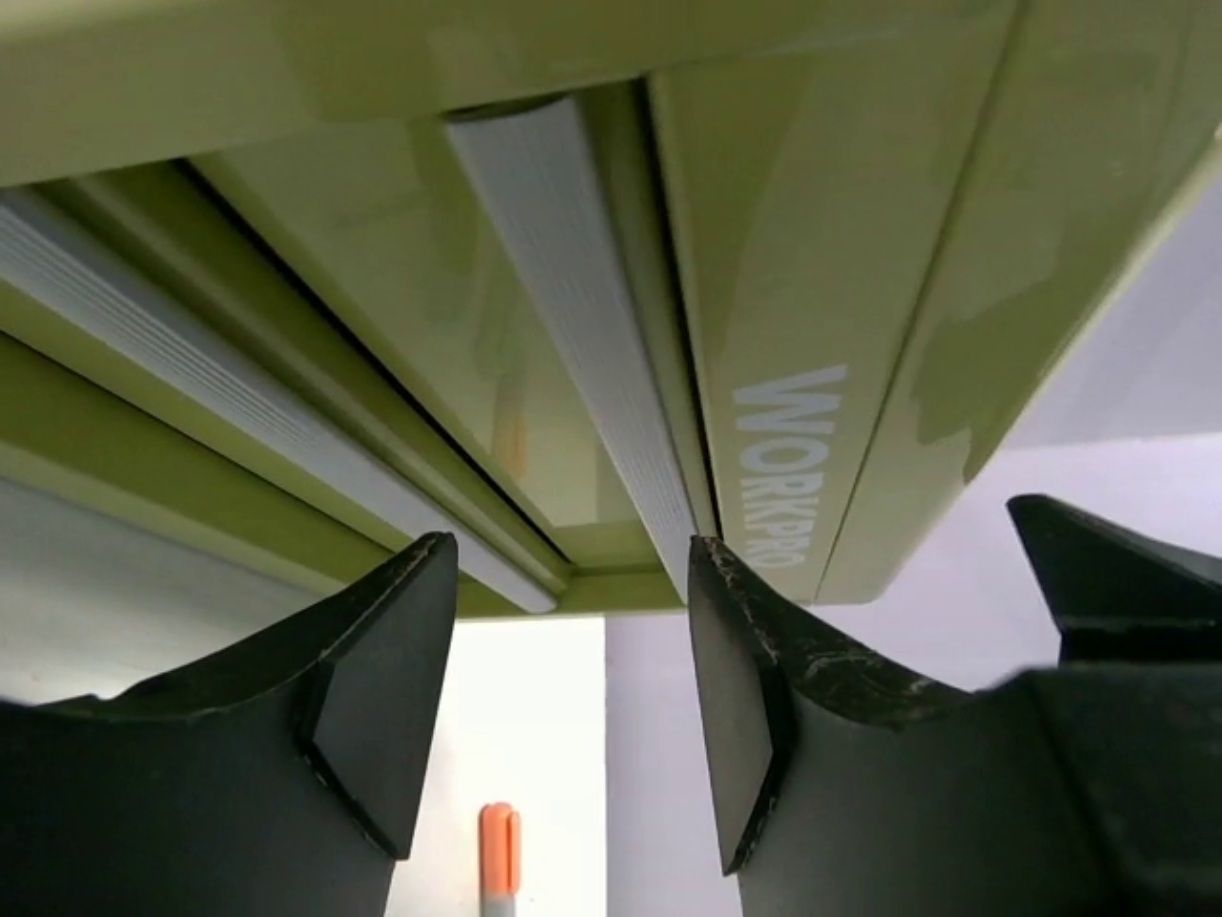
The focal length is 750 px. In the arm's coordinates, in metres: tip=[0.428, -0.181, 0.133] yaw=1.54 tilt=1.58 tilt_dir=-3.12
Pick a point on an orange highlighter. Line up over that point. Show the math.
Orange highlighter: pixel (499, 820)
Going straight down, the gripper lands at: (55, 600)
Gap right in the image ≈ 0.298 m
Gap up in the image ≈ 0.043 m, ignoring height (the point only appears below the landing spot because of the viewpoint)
Image right, in the arm's axes = (cos(yaw), sin(yaw)) = (cos(1.54), sin(1.54)) = (0.031, 1.000)
Image up, in the arm's axes = (-sin(yaw), cos(yaw)) = (-1.000, 0.031)
Move = gap right × image right + gap up × image up = 0.298 × (0.031, 1.000) + 0.043 × (-1.000, 0.031) = (-0.034, 0.299) m
Target = tip + move = (0.428, -0.181) + (-0.034, 0.299) = (0.394, 0.118) m
Distance to move = √((-0.034)² + 0.299²) = 0.301 m
Lined up before moving (within 0.02 m)? 0.301 ≥ 0.02, so no
